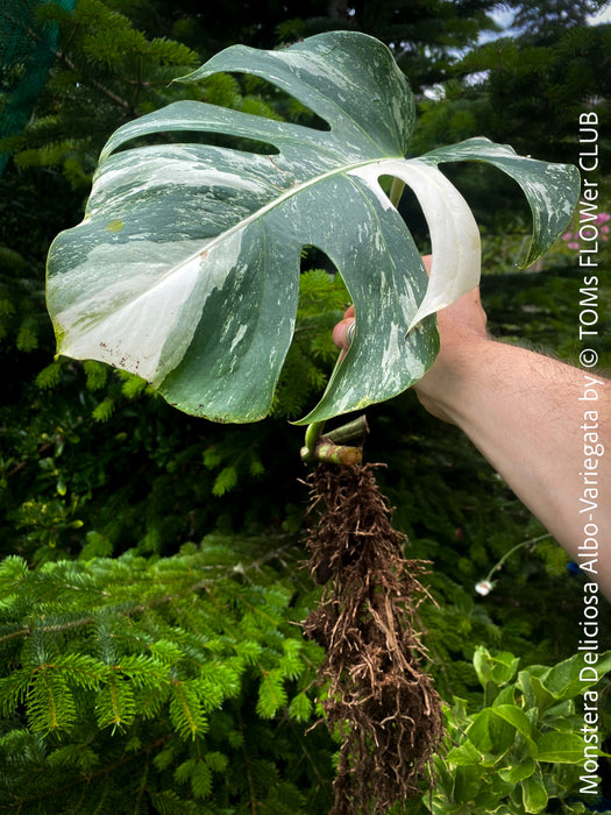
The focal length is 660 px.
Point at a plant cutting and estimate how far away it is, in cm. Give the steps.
Position in the image: (233, 323)
Edge pixels: (239, 49), (396, 800)
Size in pixels = √((396 − 239)² + (800 − 49)²) = 767 px
Actual size ≈ 53.0 cm
Distance from the camera = focal length × actual size / size in pixels = 660 × 53.0 / 767 = 45.6 cm
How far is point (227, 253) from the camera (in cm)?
41.9
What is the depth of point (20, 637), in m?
0.53
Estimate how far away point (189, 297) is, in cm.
40.3
